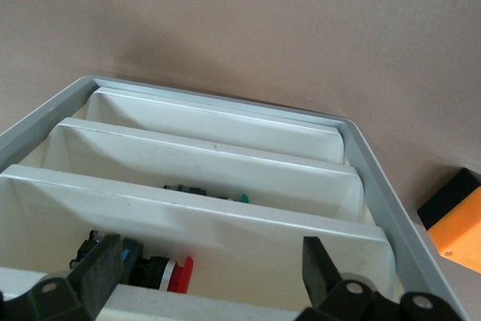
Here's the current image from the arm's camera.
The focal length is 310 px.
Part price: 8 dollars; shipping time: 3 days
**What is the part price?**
The part price is 8 dollars.

**Where does the point at (229, 312) sit relative to the end effector, in its frame, along all three axes? Report lengths in inches.**
right 0.4, down 0.6, back 1.0

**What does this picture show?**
A black gripper is above a white container with a grey rim and several compartments, some holding small objects, with an orange and black item off to the right.

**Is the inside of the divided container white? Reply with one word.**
Yes

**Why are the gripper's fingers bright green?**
They're black, not green.

